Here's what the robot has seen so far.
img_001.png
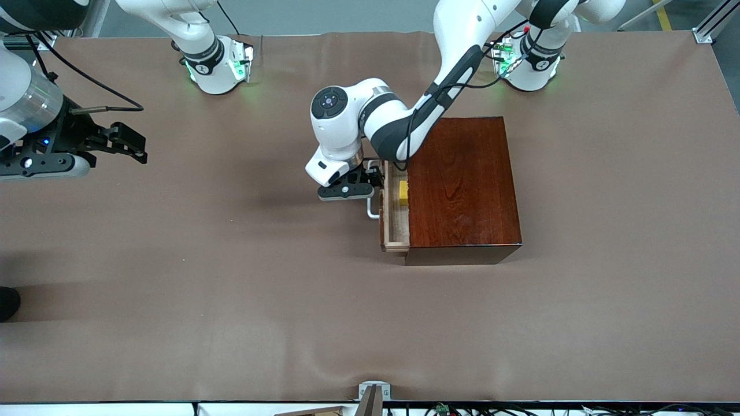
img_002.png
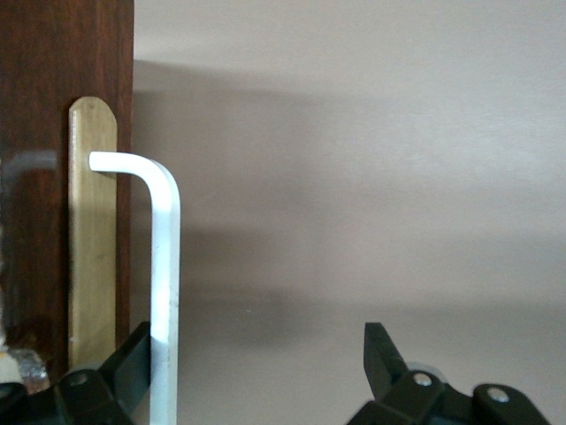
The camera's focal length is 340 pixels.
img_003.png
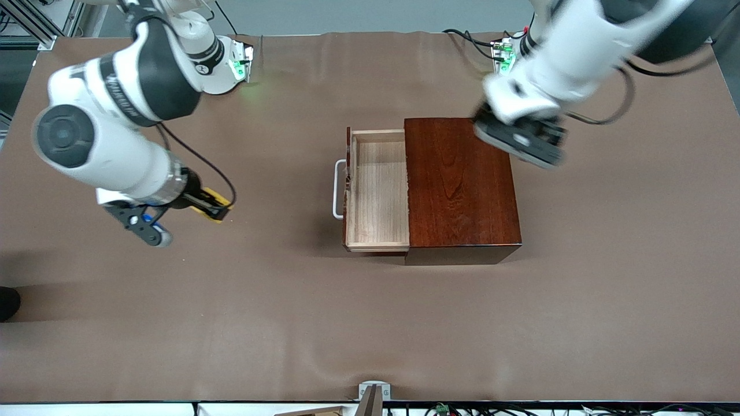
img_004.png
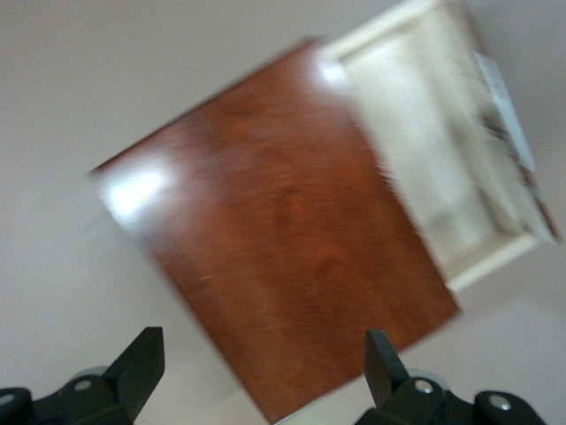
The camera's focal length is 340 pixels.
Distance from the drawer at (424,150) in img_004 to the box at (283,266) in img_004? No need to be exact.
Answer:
347 millimeters
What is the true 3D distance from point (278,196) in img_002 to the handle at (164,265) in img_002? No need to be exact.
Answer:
Around 155 millimeters, point to point.
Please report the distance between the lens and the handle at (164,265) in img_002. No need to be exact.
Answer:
About 128 millimeters from the camera.
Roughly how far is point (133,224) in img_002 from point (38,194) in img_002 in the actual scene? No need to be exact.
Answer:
I get 170 millimeters.
